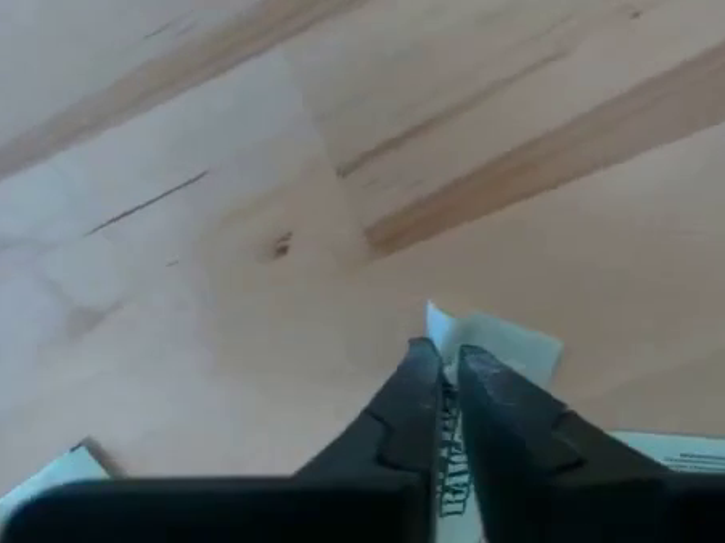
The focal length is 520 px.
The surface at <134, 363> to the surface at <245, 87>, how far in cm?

That's roughly 6.1 centimetres.

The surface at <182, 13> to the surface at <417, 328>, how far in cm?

That's roughly 7.0 centimetres.

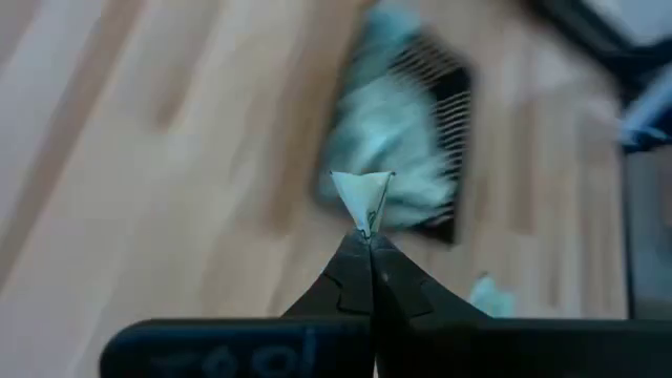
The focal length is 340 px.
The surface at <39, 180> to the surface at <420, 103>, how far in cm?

That's roughly 24.3 centimetres.

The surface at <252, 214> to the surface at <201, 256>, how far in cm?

That's roughly 4.1 centimetres.

